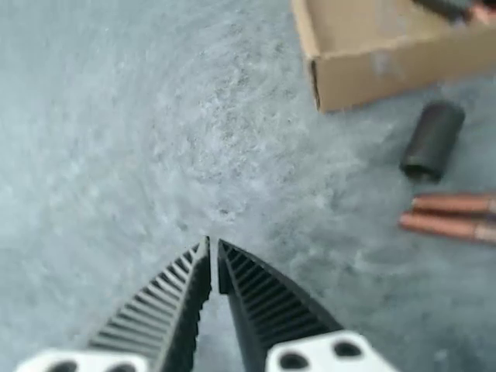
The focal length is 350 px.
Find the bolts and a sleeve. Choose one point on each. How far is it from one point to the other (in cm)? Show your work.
Bolts: pixel (449, 225), depth ≈ 13.7 cm
Sleeve: pixel (432, 141), depth ≈ 14.8 cm
Difference across the image ≈ 3.4 cm
Depth difference = 14.8 − 13.7 = 1.1 cm
Straight-line distance = √(difference across the image² + depth difference²) = √(3.4² + 1.1²) = 3.6 cm
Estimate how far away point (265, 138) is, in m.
0.188
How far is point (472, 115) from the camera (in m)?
0.159
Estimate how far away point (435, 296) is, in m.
0.137
